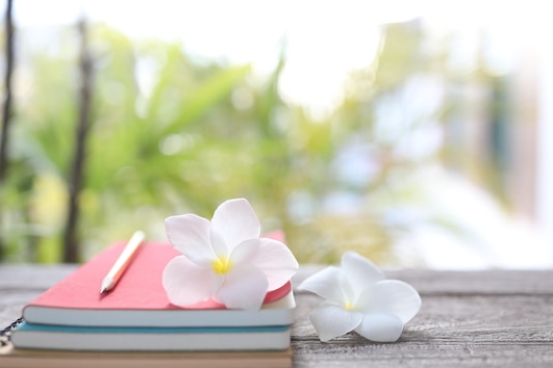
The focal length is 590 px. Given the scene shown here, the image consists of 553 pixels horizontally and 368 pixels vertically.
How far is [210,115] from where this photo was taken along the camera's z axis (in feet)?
5.77

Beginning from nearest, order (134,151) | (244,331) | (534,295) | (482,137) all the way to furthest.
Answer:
(244,331)
(534,295)
(134,151)
(482,137)

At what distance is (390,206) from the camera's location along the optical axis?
6.93 ft

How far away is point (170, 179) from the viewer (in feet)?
4.23

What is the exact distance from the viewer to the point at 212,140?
4.18 feet

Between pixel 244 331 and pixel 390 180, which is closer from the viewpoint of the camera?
pixel 244 331

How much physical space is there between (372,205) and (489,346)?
61.6 inches

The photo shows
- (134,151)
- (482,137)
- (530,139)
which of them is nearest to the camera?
(134,151)

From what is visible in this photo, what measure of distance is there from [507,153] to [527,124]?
696 mm

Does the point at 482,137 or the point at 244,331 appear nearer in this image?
the point at 244,331

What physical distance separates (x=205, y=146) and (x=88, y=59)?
0.29 m

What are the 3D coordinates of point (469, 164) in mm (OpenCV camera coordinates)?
(663, -66, 2054)

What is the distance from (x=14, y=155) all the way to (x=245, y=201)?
3.45 feet

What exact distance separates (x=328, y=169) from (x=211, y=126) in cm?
37

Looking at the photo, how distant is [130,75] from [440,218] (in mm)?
956

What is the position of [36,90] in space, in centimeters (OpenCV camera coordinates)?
(-63, -25, 156)

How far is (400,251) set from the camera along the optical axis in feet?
5.26

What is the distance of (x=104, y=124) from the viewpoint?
1525 millimetres

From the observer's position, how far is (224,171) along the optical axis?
140 centimetres

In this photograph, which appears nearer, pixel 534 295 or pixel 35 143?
pixel 534 295

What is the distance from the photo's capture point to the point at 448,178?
500 centimetres

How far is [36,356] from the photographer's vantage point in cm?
42

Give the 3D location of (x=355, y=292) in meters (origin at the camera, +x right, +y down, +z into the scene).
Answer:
(0.07, 0.10, 0.53)
